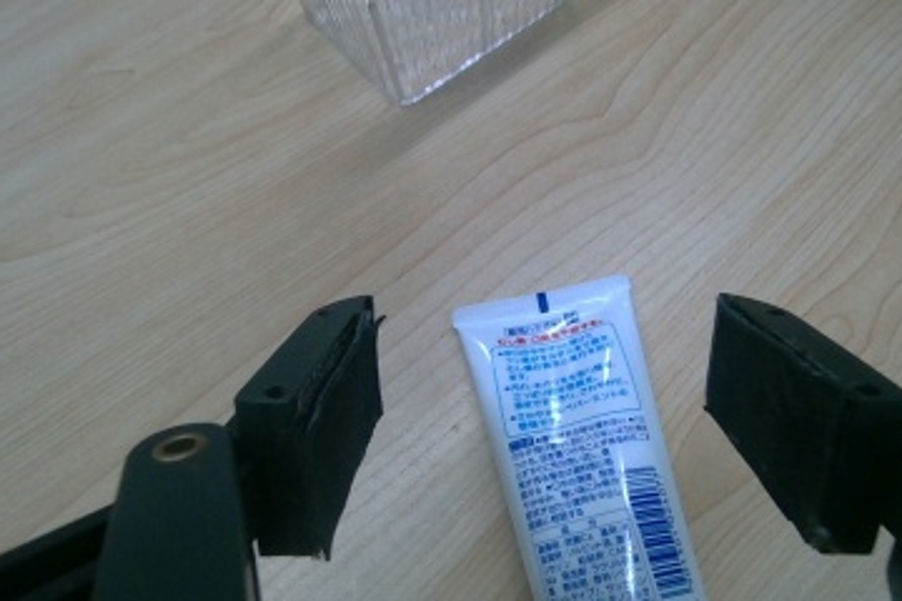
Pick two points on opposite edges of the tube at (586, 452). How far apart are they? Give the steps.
Actual size ≈ 4.7 cm
Edges: (502, 473), (661, 435)
Size in the image = sqrt((661 - 502)^2 + (473 - 435)^2) = 163 px
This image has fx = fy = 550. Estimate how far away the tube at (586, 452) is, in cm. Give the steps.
Distance = focal length * actual size / size in the image = 550 * 4.7 / 163 = 15.9 cm
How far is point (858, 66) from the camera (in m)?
0.23
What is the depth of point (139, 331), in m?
0.20
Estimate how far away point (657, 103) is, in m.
0.22
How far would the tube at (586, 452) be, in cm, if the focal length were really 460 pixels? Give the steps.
Distance = focal length * actual size / size in the image = 460 * 4.7 / 163 = 13.3 cm
